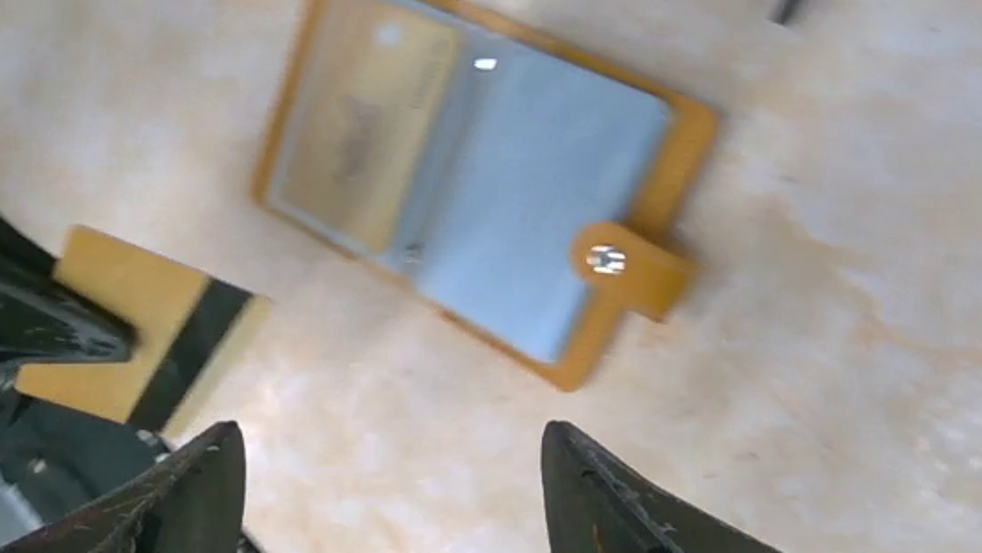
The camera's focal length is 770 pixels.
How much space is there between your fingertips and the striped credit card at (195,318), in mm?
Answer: Approximately 85 millimetres.
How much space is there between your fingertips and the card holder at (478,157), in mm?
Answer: Approximately 144 millimetres.
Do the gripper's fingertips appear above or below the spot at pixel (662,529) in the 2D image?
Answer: Above.
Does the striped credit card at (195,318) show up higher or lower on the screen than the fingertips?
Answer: Higher.
